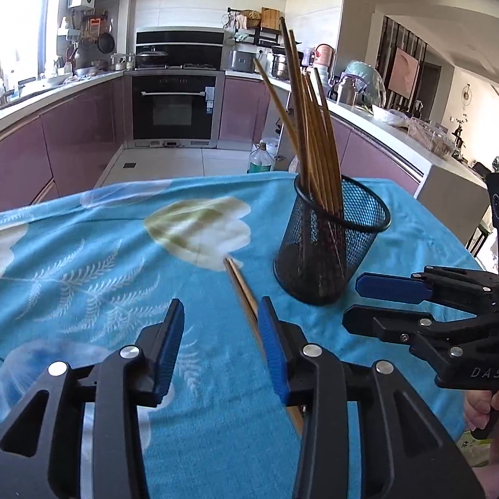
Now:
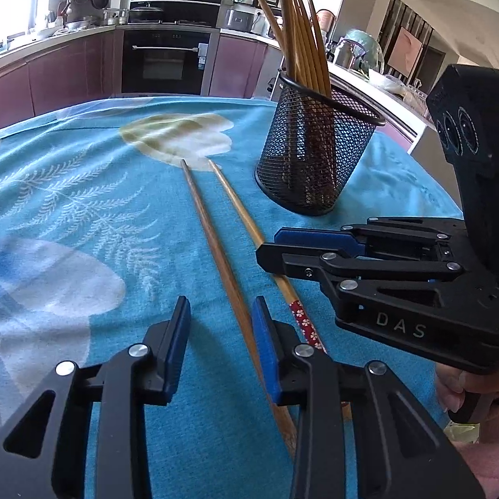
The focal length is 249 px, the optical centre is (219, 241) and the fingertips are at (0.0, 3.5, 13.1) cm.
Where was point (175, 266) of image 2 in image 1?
[212, 368]
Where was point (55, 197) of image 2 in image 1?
[97, 302]
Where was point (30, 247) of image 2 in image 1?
[83, 351]
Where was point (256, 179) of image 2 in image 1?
[275, 273]
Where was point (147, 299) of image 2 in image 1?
[192, 396]
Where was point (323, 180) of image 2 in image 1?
[334, 274]
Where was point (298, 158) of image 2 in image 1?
[313, 251]
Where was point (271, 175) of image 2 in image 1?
[288, 269]
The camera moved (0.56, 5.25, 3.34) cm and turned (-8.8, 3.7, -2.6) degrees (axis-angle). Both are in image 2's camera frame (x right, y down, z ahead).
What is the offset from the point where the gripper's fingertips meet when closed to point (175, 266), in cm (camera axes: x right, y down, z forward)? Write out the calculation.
Same point in image 1: (212, 368)
Lens distortion: too large to triangulate
Depth by eye ≈ 14.6 cm
Right of the camera = (x − centre x) × depth ÷ focal length = (175 − 219) × 14.6 ÷ 249 = -2.6 cm
Down from the camera = (y − centre y) × depth ÷ focal length = (266 − 241) × 14.6 ÷ 249 = 1.5 cm
Offset = (right, down, depth) − fingertips = (-2.6, 1.5, 14.6) − (0.0, 3.5, 13.1) = (-2.6, -2.0, 1.5) cm
Would closing now pinch that exact spot? no
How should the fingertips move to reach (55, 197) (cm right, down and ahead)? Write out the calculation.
Same point in image 1: (97, 302)
Lens distortion: too large to triangulate
Depth by eye ≈ 15.9 cm
Right of the camera ≈ -12.7 cm
Down from the camera ≈ -3.4 cm
Offset = (right, down, depth) − fingertips = (-12.7, -3.4, 15.9) − (0.0, 3.5, 13.1) = (-12.7, -6.9, 2.8) cm
Would closing now pinch that exact spot? no
